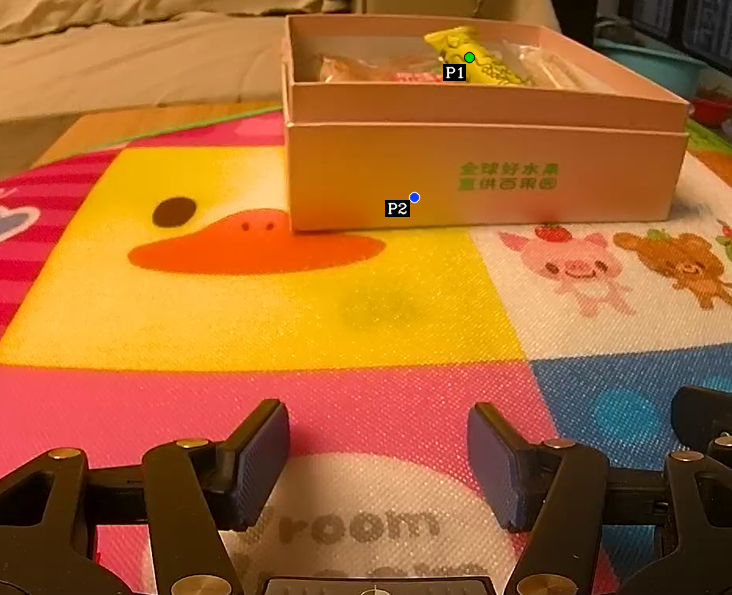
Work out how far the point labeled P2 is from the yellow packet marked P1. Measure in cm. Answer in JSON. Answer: {"value_cm": 11.6}
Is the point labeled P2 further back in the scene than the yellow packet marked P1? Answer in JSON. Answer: {"value": false}
